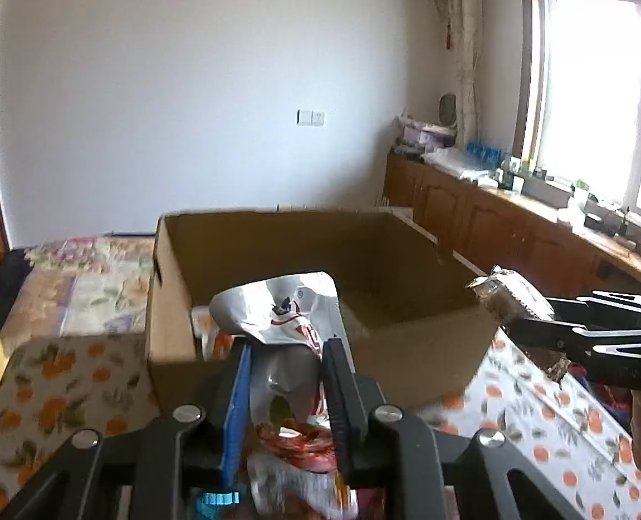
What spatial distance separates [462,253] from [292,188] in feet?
3.590

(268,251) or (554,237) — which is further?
(554,237)

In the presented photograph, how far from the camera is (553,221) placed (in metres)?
1.206

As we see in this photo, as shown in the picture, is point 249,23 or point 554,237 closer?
point 554,237

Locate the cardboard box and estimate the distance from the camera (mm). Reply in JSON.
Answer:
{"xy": [420, 331], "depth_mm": 235}

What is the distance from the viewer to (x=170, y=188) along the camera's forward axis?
1.803 m

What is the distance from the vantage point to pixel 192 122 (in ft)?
5.541

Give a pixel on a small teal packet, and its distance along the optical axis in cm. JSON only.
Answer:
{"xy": [214, 498], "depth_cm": 19.0}

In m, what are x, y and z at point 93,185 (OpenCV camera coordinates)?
(-1.272, -0.429, 1.597)

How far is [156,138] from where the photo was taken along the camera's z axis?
5.390 feet

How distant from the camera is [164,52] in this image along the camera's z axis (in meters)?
1.440

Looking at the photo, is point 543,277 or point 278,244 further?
point 543,277

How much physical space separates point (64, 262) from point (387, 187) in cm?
199.2

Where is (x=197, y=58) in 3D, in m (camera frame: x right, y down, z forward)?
(-0.639, -1.101, 1.533)

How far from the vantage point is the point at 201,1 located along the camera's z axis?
137.9cm

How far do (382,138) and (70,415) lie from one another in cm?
228.0

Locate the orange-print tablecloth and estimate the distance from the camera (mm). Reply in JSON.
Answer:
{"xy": [69, 382], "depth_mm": 259}

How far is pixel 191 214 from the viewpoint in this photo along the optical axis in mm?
365

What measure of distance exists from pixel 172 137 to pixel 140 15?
750 mm

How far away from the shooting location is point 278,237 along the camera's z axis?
417 mm
